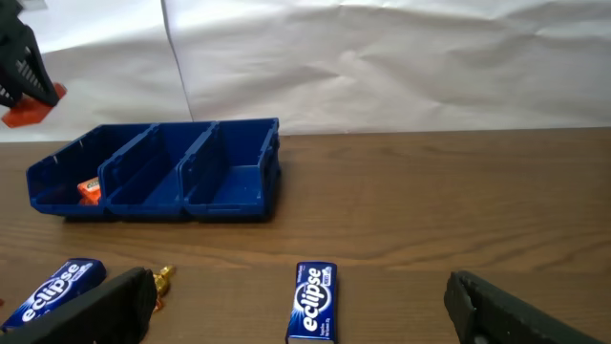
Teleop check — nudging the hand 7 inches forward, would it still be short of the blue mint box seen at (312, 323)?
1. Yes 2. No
2
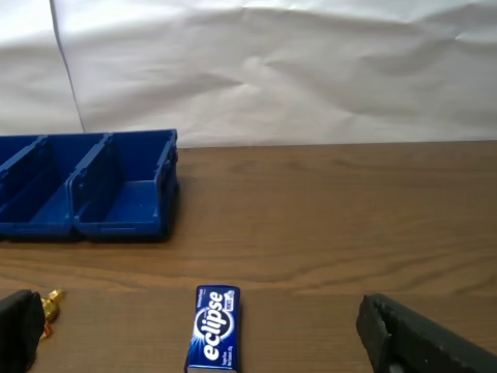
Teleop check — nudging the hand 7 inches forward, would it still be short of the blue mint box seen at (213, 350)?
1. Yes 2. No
2
